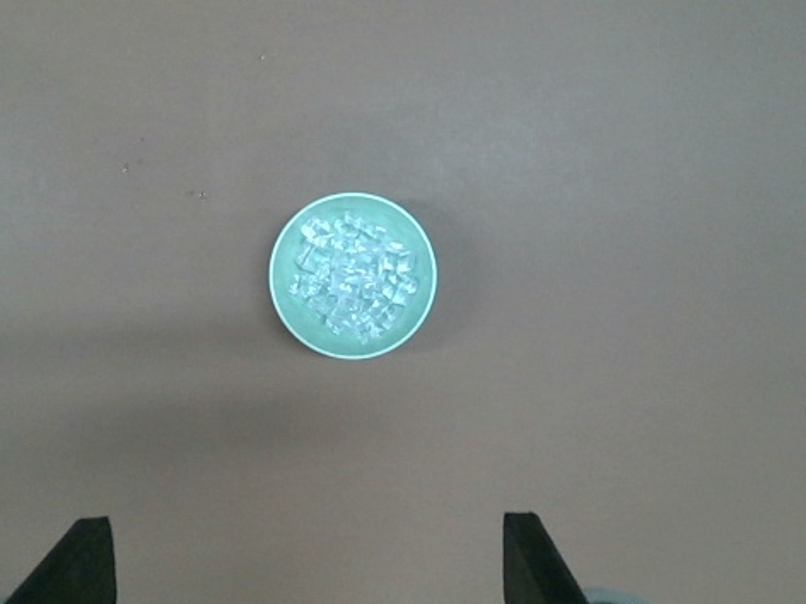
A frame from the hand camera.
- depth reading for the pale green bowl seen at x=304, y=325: 55.1cm
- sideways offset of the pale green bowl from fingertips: left 2.5cm
